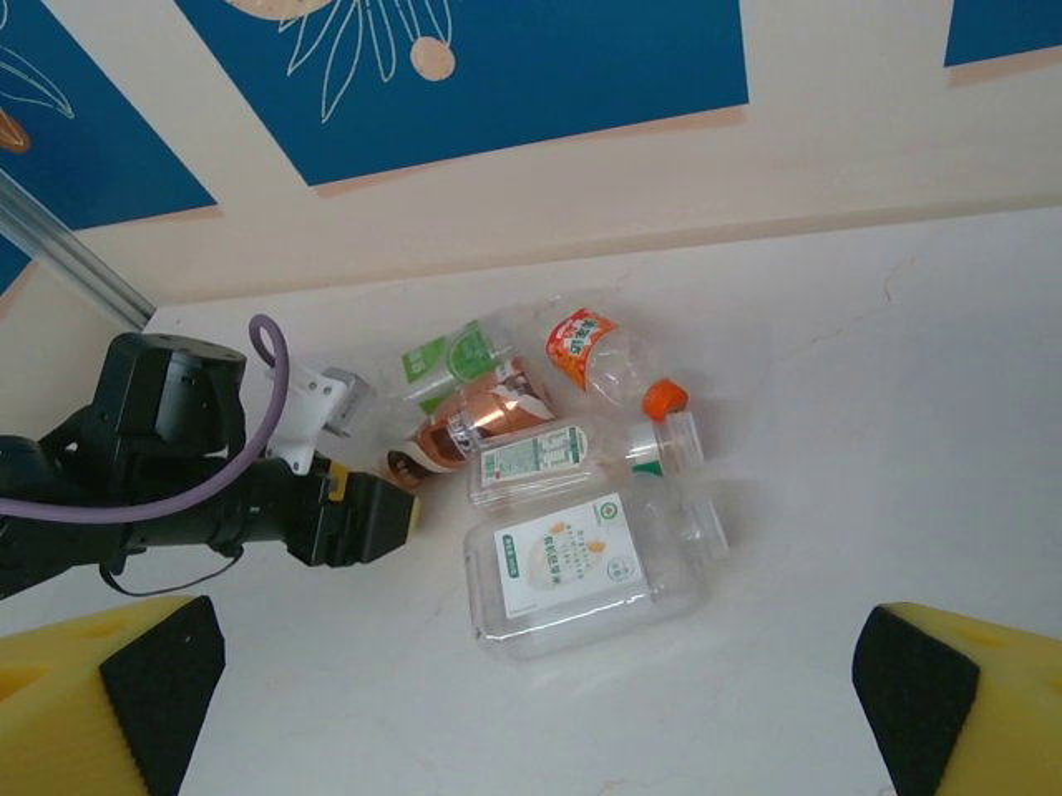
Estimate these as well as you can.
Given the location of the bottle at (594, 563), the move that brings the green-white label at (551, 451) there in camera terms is 24mm to the right, 64mm down and 49mm back.
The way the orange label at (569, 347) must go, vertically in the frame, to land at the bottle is down.
